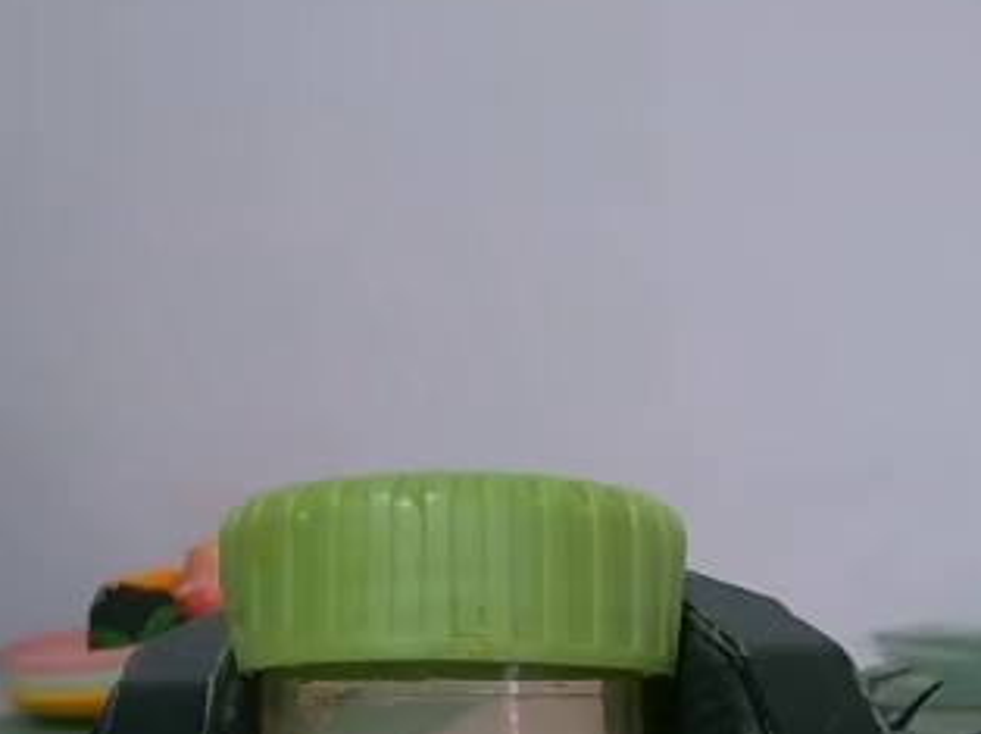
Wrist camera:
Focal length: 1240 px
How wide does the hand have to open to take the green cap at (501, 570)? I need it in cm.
Around 1.2 centimeters, I'd say.

